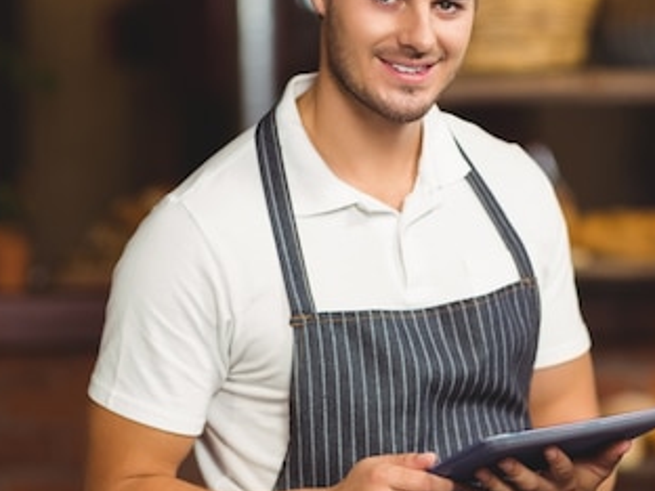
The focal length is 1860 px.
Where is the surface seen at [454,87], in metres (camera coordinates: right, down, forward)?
(0.26, -0.33, 3.86)

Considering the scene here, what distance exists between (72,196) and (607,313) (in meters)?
3.43

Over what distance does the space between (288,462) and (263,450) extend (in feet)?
0.12

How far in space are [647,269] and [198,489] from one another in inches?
84.0

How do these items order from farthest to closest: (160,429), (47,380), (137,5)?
1. (137,5)
2. (47,380)
3. (160,429)

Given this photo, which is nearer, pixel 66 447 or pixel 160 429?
pixel 160 429

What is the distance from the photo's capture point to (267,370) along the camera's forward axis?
2.16 m

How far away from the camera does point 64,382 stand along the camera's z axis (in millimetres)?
4274

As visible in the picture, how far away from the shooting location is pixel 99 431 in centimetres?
213

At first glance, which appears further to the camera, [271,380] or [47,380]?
[47,380]

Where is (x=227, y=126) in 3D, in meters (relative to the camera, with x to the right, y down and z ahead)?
(-0.37, -0.44, 6.87)

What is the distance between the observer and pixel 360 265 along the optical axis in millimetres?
2197

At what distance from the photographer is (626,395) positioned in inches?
162

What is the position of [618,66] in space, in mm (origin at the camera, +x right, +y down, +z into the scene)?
(657, -406, 4175)

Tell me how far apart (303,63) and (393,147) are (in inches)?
185

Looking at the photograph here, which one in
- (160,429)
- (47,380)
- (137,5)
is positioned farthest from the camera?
(137,5)

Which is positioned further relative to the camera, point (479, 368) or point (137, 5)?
point (137, 5)

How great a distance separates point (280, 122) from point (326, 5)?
0.60 feet

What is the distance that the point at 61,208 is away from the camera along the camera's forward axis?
7.31 metres

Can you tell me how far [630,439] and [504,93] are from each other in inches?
80.0

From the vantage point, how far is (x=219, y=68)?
22.3ft

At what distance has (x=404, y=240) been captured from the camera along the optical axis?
2.23m

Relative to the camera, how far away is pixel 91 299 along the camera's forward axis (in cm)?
419
